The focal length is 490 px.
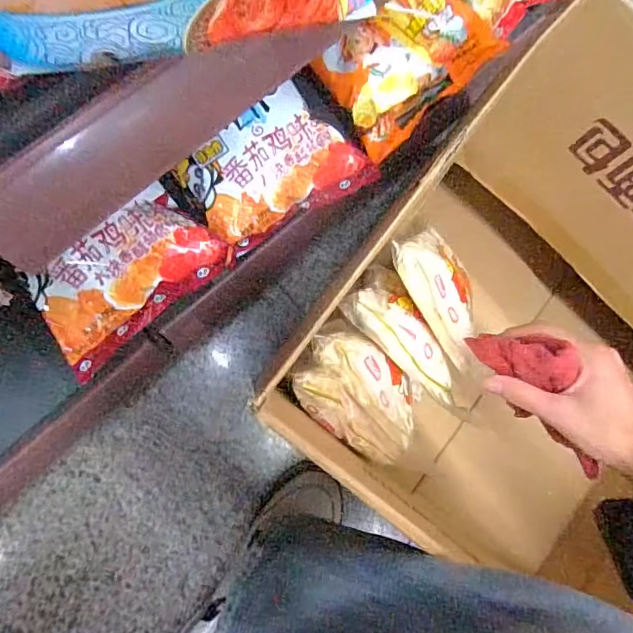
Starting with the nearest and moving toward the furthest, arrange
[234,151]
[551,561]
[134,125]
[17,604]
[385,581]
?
1. [134,125]
2. [385,581]
3. [234,151]
4. [17,604]
5. [551,561]

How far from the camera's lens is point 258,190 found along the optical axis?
448 mm

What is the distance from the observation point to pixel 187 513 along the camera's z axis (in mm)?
609

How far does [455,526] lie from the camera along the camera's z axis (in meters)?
0.653

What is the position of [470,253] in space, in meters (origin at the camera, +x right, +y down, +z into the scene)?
(0.204, -0.083, 0.643)

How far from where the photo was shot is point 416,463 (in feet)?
2.049

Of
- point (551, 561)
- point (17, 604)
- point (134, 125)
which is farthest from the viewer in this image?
point (551, 561)

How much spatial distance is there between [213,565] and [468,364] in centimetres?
40.0

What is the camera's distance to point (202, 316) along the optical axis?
616 millimetres

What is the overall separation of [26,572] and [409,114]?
66.0 centimetres

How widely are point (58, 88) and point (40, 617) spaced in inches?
24.53

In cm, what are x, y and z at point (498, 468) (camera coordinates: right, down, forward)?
(24.6, 20.7, 65.1)

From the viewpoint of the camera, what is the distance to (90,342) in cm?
44.2

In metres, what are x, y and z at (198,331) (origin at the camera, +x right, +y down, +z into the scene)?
(-0.145, 0.019, 0.616)

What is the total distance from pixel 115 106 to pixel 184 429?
0.463m

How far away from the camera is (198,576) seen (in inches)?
23.85

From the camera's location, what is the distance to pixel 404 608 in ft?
1.044

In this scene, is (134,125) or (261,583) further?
(261,583)

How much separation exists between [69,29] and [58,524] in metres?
0.590

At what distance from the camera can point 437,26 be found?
45.5cm

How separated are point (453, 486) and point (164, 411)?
0.386m

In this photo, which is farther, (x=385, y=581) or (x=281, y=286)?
(x=281, y=286)

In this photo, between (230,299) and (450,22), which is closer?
(450,22)
